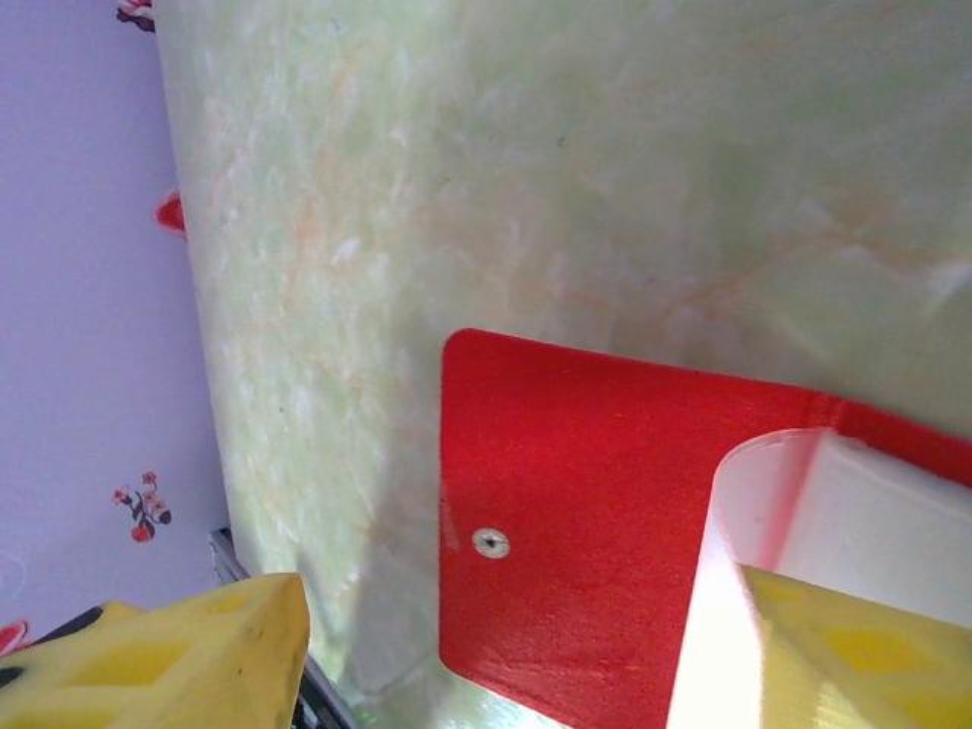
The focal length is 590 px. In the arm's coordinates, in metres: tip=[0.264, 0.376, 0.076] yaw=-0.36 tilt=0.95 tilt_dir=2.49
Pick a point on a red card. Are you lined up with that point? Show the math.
Red card: at (599, 573)
Spot straight below the gripper: (689, 511)
Offset right in the picture: about -0.021 m
Offset up in the picture: about -0.023 m
Picture right, in the arm's axes = (cos(yaw), sin(yaw)) = (cos(-0.36), sin(-0.36)) = (0.936, -0.352)
Picture up, in the arm's axes = (-sin(yaw), cos(yaw)) = (0.352, 0.936)
Move = offset right * picture right + offset up * picture up = -0.021 * (0.936, -0.352) + (-0.023) * (0.352, 0.936) = (-0.028, -0.014) m
Goal = tip + move = (0.264, 0.376) + (-0.028, -0.014) = (0.236, 0.362) m
Distance to move = sqrt((-0.028)^2 + (-0.014)^2) = 0.031 m
Lined up (within 0.02 m)? 0.031 >= 0.02, so no
